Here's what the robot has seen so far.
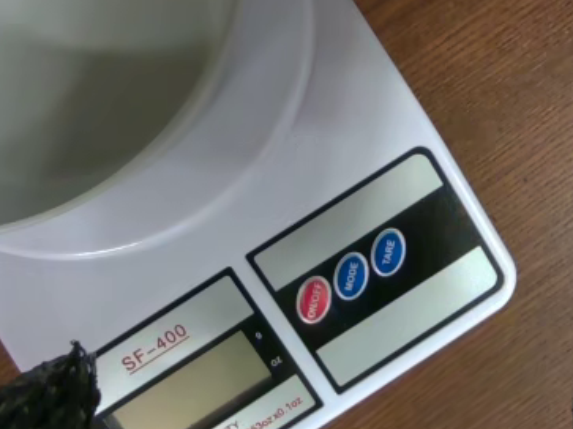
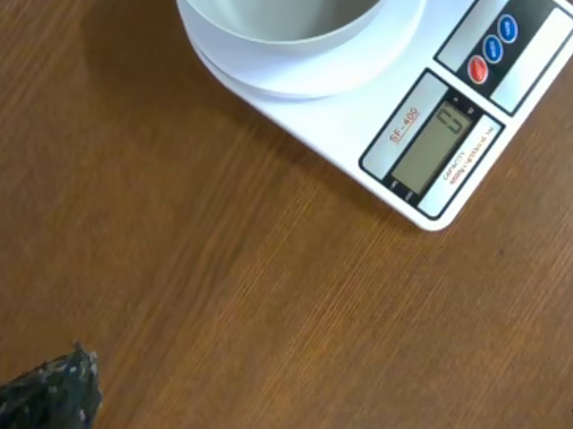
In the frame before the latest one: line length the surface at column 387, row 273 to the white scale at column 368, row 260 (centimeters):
0.8
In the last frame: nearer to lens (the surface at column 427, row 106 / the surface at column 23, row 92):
surface at column 427, row 106
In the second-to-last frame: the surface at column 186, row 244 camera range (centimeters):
16.7
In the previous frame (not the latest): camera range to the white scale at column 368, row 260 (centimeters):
16.6
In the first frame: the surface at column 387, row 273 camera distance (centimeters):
16.7
